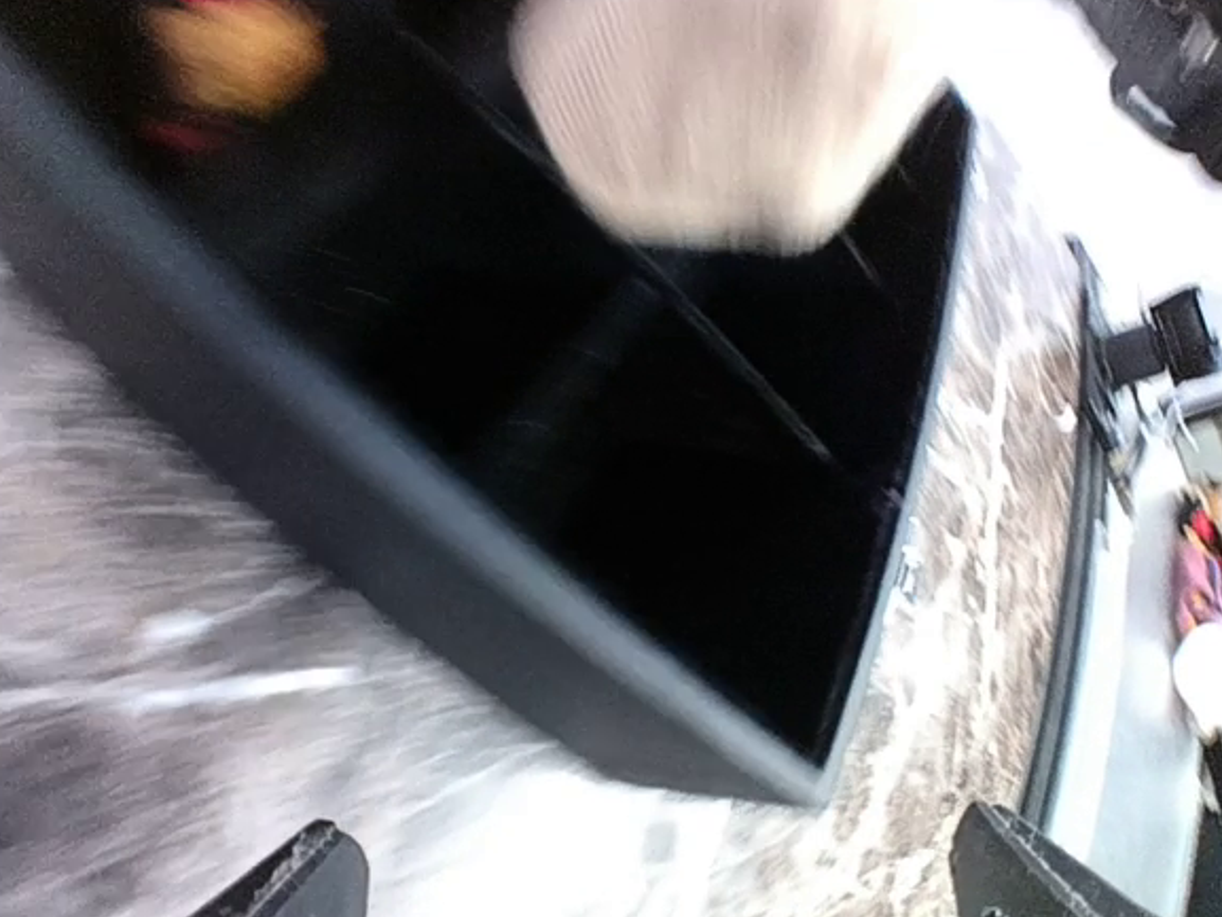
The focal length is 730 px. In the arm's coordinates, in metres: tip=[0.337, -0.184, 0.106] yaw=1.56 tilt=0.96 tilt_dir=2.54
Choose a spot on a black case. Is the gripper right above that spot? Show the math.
Black case: pixel (613, 471)
Spot straight below the gripper: (433, 800)
Error right in the image ≈ 0.051 m
Error up in the image ≈ 0.094 m
Image right, in the arm's axes = (cos(yaw), sin(yaw)) = (cos(1.56), sin(1.56)) = (0.011, 1.000)
Image up, in the arm's axes = (-sin(yaw), cos(yaw)) = (-1.000, 0.011)
Move = error right × image right + error up × image up = 0.051 × (0.011, 1.000) + 0.094 × (-1.000, 0.011) = (-0.093, 0.052) m
Goal = tip + move = (0.337, -0.184) + (-0.093, 0.052) = (0.244, -0.132) m
Distance to move = √((-0.093)² + 0.052²) = 0.107 m
Lined up (within 0.02 m)? 0.107 ≥ 0.02, so no
